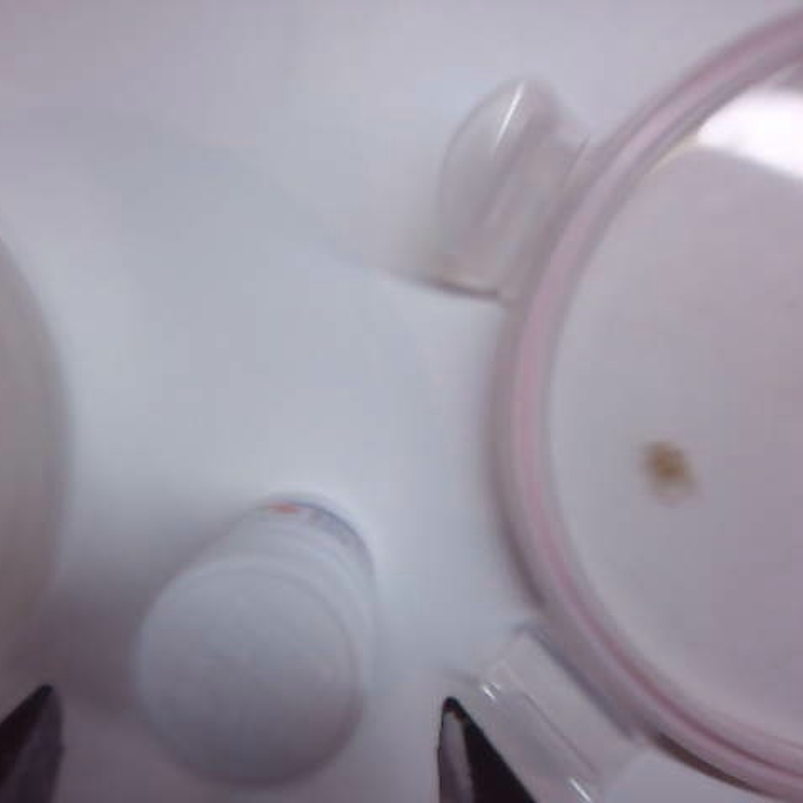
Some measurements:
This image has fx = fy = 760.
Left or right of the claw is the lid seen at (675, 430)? Right
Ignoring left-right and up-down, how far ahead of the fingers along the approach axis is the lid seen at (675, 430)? 2.7 in
